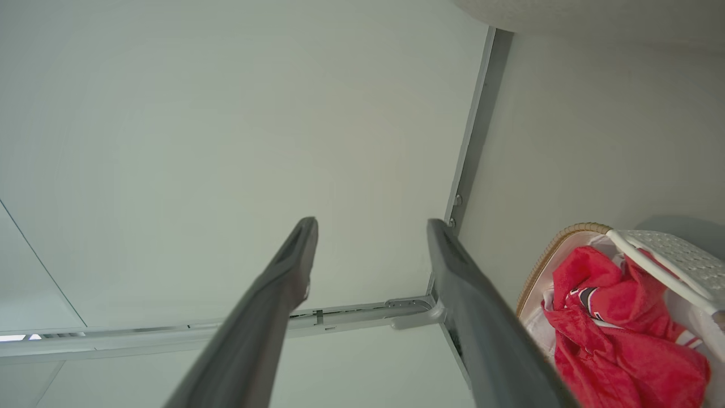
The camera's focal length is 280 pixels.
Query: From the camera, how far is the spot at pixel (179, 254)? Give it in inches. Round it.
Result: 30
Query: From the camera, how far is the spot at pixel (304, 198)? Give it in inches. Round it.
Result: 30
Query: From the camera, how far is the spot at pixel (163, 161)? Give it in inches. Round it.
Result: 25
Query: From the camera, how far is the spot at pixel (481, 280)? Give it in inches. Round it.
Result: 3
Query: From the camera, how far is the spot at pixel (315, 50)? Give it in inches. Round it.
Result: 23
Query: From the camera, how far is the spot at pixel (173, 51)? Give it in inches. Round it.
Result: 21
